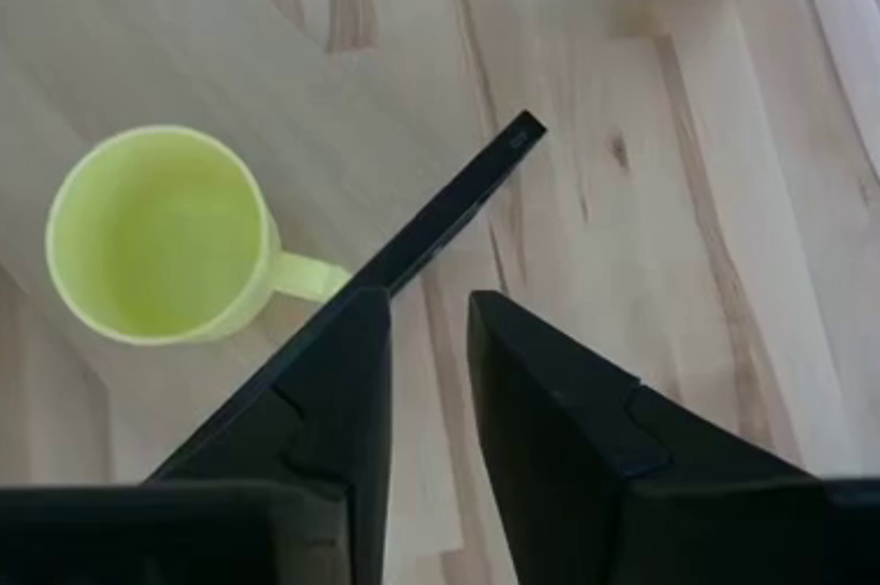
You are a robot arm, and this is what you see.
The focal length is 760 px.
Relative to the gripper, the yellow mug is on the left.
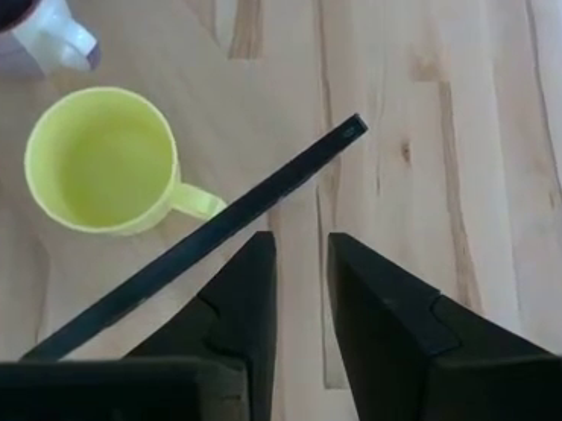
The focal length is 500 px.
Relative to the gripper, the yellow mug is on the left.
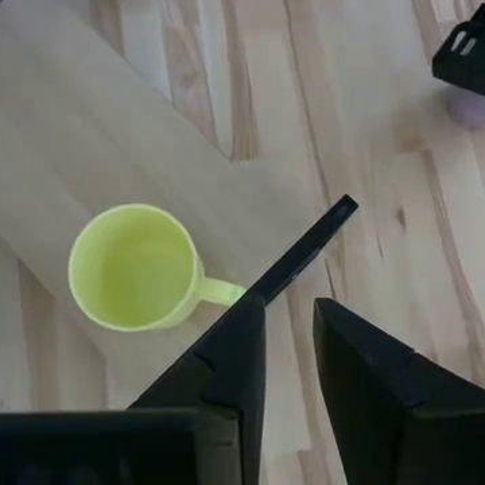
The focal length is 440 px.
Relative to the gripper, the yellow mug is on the left.
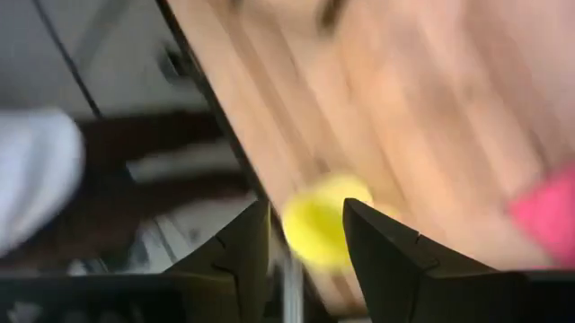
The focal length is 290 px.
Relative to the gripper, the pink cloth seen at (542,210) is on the right.
